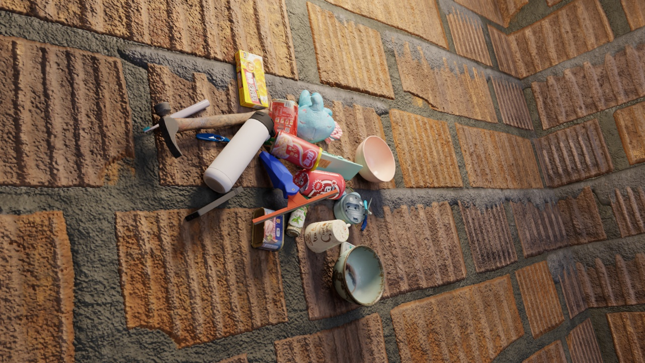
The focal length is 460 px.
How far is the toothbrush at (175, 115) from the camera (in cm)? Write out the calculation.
Opposite edges: (143, 131), (209, 102)
Physical size parallel to the image plane ≈ 16.3 cm
Size in pixels = √((209 - 143)² + (131 - 102)²) = 72 px
Depth = focal length · physical size / size in pixels = 460 · 16.3 / 72 = 104.1 cm
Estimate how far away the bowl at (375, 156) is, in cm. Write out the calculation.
Opposite edges: (375, 135), (375, 182)
Physical size parallel to the image plane ≈ 14.7 cm
Size in pixels = 182 - 135 = 47 px
Depth = focal length · physical size / size in pixels = 460 · 14.7 / 47 = 143.9 cm
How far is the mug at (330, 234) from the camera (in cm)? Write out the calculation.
Opposite edges: (304, 239), (349, 232)
Physical size parallel to the image plane ≈ 12.0 cm
Size in pixels = √((349 - 304)² + (239 - 232)²) = 46 px
Depth = focal length · physical size / size in pixels = 460 · 12.0 / 46 = 120.0 cm
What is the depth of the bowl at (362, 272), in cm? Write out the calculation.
Opposite edges: (359, 245), (358, 304)
Physical size parallel to the image plane ≈ 15.9 cm
Size in pixels = √((359 - 358)² + (304 - 245)²) = 59 px
Depth = focal length · physical size / size in pixels = 460 · 15.9 / 59 = 124.0 cm
